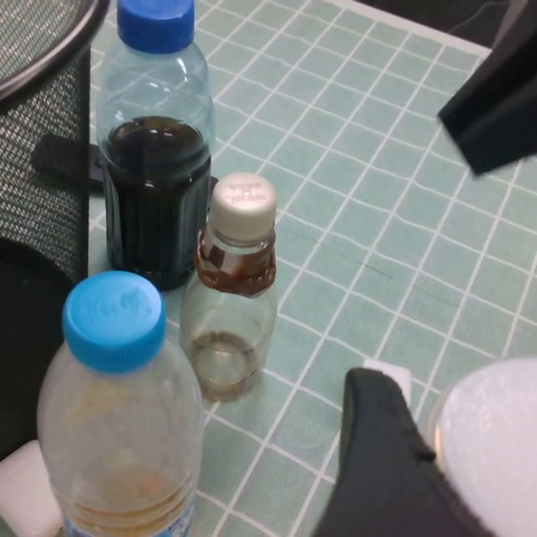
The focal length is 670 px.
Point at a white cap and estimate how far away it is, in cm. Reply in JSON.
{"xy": [242, 215], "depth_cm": 31.6}
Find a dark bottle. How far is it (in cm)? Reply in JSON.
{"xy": [157, 157], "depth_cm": 39.0}
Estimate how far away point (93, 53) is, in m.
0.64
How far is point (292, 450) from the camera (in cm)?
41.4
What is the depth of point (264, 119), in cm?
60.3
